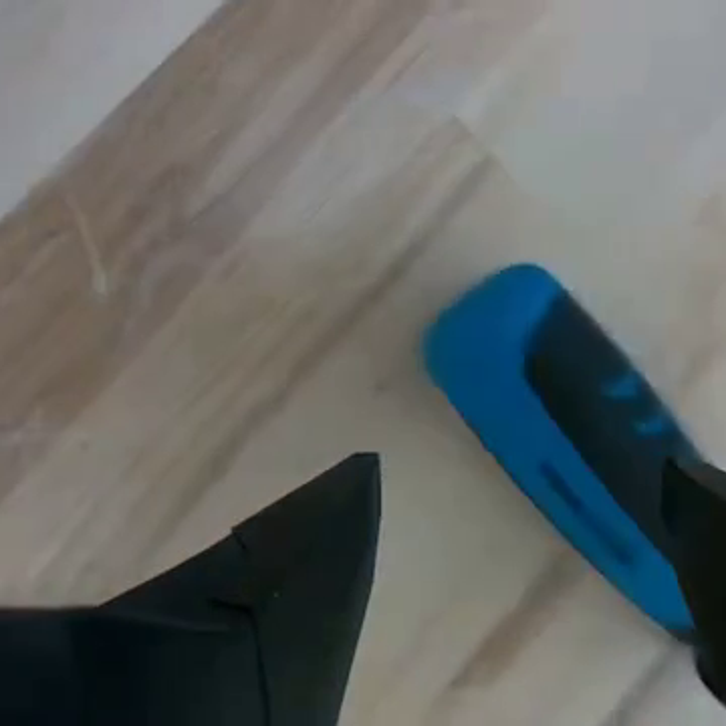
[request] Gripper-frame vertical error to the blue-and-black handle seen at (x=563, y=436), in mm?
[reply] Up 4mm
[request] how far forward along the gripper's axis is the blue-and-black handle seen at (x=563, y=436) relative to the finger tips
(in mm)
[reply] 10mm
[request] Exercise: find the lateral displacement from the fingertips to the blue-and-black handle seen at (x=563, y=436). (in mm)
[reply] Right 9mm
